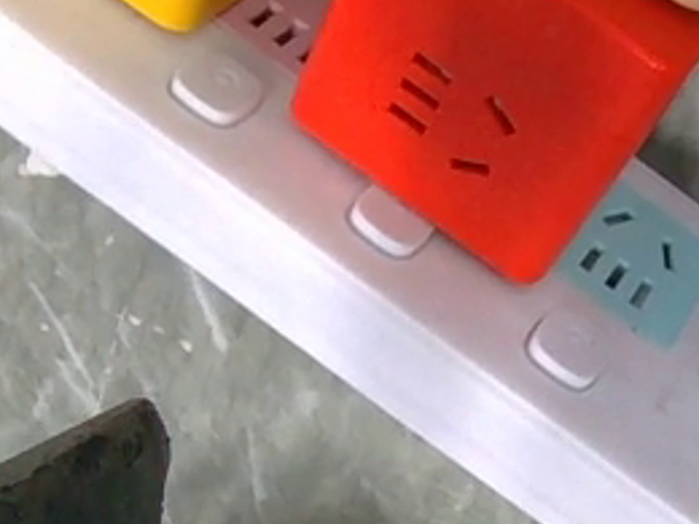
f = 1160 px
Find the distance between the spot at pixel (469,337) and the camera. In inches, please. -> 8.4 in.
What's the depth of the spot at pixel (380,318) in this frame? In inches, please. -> 8.5 in.
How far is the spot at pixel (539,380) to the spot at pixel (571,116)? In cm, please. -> 5.1 cm.
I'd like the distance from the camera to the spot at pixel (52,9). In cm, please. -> 22.9 cm.
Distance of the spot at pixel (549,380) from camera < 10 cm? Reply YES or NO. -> NO.
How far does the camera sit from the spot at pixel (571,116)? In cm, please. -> 19.0 cm.
